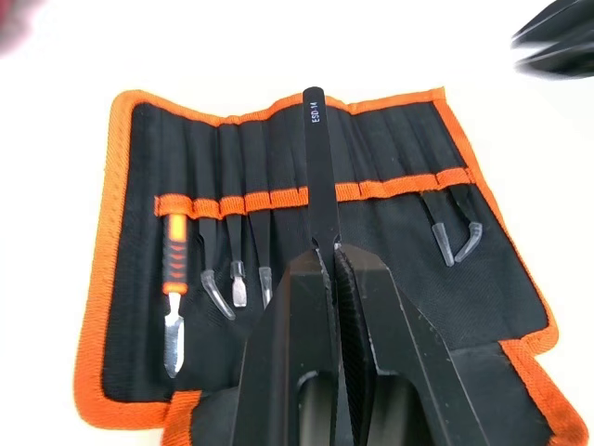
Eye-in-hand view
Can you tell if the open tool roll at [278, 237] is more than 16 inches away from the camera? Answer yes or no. No.
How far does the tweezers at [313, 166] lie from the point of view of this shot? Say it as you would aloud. Five inches.
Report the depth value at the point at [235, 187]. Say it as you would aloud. Eight inches.
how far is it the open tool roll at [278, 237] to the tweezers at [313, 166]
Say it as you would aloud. Three inches.
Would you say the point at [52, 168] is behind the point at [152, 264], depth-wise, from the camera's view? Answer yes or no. Yes.
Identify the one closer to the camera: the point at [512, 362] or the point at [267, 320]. The point at [267, 320].
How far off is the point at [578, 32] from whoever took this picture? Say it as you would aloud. Six inches.
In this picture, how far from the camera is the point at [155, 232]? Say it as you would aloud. Seven inches.
